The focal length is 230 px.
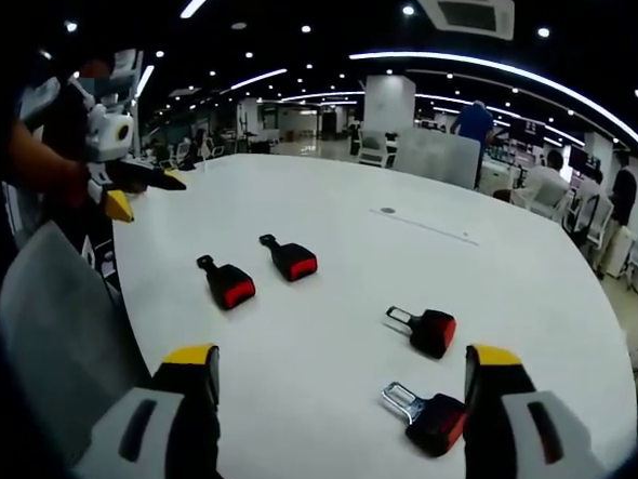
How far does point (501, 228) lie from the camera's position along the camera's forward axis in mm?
521

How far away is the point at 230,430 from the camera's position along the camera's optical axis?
0.14 meters

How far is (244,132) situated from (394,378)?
6326mm

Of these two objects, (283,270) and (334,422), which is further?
(283,270)

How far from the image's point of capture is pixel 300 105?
231.74 inches

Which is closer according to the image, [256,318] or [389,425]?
[389,425]

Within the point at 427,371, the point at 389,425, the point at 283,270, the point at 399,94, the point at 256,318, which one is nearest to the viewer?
the point at 389,425

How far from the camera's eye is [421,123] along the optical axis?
5246 millimetres

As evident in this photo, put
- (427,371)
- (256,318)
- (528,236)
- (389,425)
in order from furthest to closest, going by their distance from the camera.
(528,236)
(256,318)
(427,371)
(389,425)

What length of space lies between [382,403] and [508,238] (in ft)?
1.88

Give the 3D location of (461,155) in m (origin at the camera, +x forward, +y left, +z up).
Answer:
(0.958, -0.726, 0.447)

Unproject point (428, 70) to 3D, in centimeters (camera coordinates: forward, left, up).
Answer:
(386.1, -251.2, 407.5)

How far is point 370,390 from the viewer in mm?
178

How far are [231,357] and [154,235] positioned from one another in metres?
0.43

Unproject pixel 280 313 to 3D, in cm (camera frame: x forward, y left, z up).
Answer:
(27.3, 4.9, -9.1)

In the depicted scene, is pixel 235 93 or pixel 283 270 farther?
pixel 235 93

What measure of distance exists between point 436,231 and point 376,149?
2.86 metres

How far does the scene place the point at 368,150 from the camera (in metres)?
3.04

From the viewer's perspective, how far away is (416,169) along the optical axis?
3.653ft

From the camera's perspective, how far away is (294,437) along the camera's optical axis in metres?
0.14

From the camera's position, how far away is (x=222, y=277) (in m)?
0.29

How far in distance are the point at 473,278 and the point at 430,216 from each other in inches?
10.89

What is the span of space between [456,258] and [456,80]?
6.10 metres
